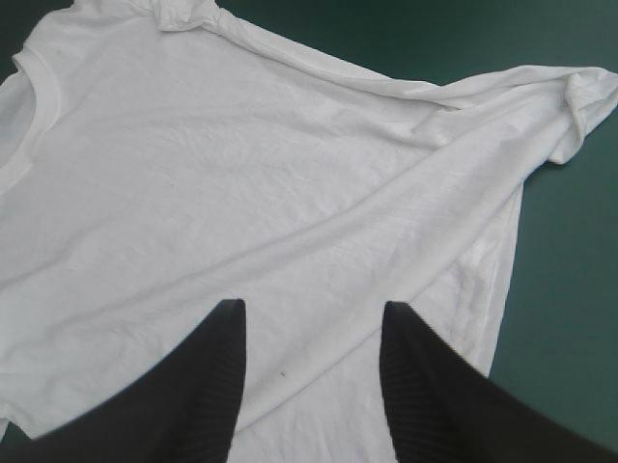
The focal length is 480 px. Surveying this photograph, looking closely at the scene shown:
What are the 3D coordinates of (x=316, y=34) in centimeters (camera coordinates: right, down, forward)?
(0.8, -16.8, 45.9)

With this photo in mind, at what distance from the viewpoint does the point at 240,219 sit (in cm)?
40.7

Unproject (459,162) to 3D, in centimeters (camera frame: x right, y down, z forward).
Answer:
(12.1, -3.8, 38.4)

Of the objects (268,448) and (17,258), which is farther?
(17,258)

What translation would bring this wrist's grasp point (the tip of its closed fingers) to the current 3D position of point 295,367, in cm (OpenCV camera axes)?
(-1.0, 8.6, 23.3)

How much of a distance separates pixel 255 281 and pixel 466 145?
0.203 m

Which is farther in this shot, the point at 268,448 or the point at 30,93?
the point at 30,93

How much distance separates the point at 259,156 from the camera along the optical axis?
0.415 metres

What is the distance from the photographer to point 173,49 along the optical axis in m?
0.489

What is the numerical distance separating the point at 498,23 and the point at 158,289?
14.70 inches

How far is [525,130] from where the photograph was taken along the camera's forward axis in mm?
382

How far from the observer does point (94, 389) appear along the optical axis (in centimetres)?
38.2

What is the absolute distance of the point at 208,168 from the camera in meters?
0.431

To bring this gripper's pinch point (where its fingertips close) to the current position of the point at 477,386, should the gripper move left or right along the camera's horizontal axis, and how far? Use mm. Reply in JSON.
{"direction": "right", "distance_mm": 27}

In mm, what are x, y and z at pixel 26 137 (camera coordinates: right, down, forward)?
(-283, -72, 485)

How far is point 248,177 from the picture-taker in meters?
0.418

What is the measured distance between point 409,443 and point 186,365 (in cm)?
4.6

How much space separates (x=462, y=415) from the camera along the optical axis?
7.2 centimetres

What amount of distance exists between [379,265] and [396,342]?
267 millimetres

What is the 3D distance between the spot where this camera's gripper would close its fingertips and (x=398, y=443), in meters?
0.032

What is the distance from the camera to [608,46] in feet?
1.295

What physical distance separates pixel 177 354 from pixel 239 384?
29 millimetres

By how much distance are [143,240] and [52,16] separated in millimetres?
296

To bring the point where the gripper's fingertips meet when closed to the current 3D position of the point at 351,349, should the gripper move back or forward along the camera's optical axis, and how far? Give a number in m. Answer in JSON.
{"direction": "forward", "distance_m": 0.227}

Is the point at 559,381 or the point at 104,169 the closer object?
the point at 559,381
